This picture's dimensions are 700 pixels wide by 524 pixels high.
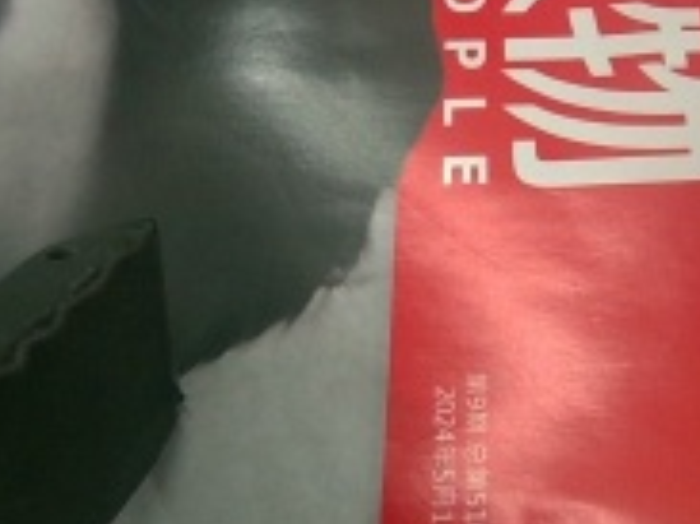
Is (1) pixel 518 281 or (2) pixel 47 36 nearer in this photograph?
(1) pixel 518 281

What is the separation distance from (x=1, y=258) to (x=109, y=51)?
0.099 ft

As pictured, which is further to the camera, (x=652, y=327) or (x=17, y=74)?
(x=17, y=74)

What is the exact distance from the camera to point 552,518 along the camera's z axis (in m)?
0.081

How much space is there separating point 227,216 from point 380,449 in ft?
0.107

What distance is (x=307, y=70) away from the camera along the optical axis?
106mm

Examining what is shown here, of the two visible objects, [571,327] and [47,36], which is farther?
[47,36]

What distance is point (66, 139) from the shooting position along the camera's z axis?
111mm

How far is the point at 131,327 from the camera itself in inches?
3.30

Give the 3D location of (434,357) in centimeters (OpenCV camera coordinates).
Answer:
(0.9, 1.0, 8.9)

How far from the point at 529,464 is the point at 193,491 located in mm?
40

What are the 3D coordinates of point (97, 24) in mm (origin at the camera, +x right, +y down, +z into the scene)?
(-33, -32, 116)

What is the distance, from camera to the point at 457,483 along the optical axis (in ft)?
0.275

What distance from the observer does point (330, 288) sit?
3.70 inches

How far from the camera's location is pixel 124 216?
102 mm

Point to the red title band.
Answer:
(434, 495)

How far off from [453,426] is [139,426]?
3.1 cm

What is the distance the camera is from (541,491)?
82mm
